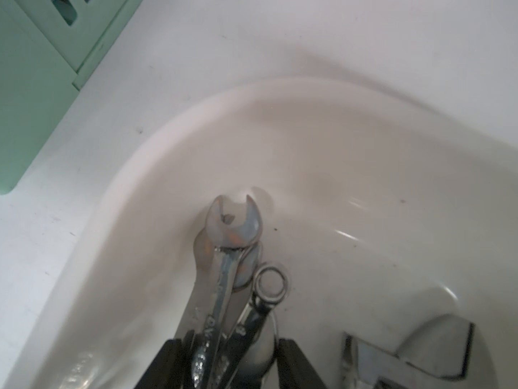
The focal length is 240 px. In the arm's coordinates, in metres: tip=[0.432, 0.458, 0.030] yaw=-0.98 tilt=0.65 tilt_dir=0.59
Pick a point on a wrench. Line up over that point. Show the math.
Wrench: pixel (232, 231)
Going straight down, the gripper lands at: (226, 352)
Gap right in the picture ≈ 0.002 m
Gap up in the picture ≈ 0.043 m
Picture right, in the arm's axes = (cos(yaw), sin(yaw)) = (cos(-0.98), sin(-0.98)) = (0.557, -0.830)
Picture up, in the arm's axes = (-sin(yaw), cos(yaw)) = (0.830, 0.557)
Move = gap right · picture right + gap up · picture up = 0.002 · (0.557, -0.830) + 0.043 · (0.830, 0.557) = (0.037, 0.022) m
New position = tip + move = (0.432, 0.458) + (0.037, 0.022) = (0.469, 0.480) m
Distance to move = √(0.037² + 0.022²) = 0.043 m
Lined up already (within 0.02 m)? 0.043 ≥ 0.02, so no
